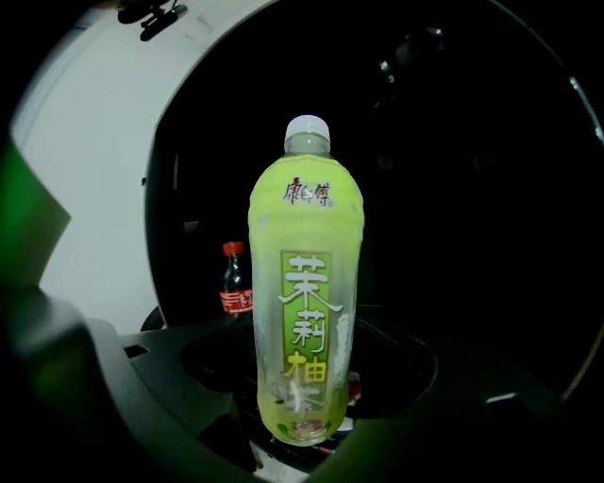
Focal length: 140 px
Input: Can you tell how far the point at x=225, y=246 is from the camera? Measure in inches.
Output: 7 inches
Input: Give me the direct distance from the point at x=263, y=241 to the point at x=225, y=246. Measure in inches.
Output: 6 inches
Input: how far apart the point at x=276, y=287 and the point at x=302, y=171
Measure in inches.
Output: 2 inches
